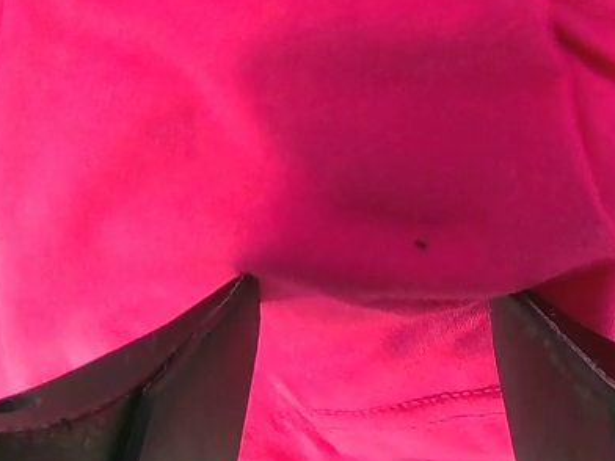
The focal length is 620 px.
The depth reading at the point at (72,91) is 15 cm.
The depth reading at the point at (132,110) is 14 cm.
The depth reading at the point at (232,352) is 13 cm.
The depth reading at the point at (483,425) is 16 cm.
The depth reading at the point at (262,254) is 14 cm.
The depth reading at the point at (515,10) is 11 cm.
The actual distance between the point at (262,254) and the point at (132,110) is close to 4 cm.
